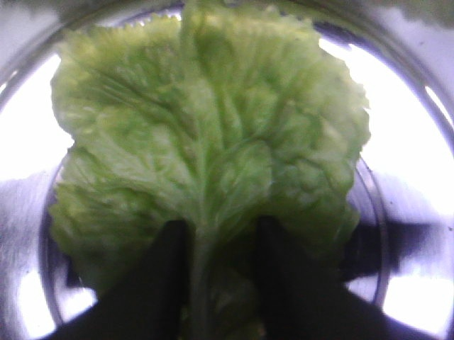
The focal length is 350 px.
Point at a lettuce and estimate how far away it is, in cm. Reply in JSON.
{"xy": [213, 120], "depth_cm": 10.5}
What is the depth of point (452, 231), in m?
0.120
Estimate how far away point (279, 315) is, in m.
0.084
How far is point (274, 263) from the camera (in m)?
0.090
